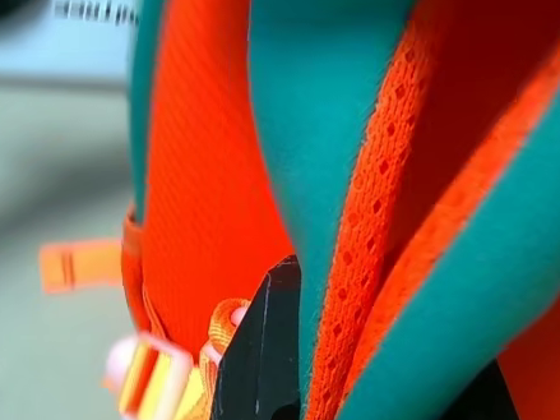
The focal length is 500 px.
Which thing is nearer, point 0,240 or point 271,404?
point 271,404

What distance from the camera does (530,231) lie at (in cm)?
5.7

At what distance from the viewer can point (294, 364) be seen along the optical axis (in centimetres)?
8.0

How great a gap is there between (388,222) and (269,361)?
3.1cm

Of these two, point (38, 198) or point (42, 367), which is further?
point (38, 198)

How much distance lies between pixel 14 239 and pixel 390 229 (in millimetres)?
401

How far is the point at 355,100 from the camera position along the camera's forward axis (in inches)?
2.88

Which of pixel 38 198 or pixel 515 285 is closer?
pixel 515 285

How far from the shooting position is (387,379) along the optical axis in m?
0.064

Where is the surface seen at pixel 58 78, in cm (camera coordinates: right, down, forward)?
(-13.8, -8.1, 32.5)

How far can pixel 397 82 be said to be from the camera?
0.071 metres

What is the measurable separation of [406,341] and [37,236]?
1.304 feet

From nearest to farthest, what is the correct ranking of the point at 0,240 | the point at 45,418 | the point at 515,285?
the point at 515,285 < the point at 45,418 < the point at 0,240

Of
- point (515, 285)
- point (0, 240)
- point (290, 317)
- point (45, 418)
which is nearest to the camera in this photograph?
point (515, 285)

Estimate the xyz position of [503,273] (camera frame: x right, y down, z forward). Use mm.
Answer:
(26, 8, 58)

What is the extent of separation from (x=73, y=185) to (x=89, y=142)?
71 millimetres

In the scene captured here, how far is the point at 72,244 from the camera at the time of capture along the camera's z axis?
1.285ft

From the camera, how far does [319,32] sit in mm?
77

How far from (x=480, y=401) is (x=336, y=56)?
0.181ft

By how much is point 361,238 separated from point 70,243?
1.198 feet

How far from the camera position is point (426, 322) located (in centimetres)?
6.2

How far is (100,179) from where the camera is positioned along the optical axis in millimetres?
458

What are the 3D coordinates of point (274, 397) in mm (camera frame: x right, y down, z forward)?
(-1, 29, 75)
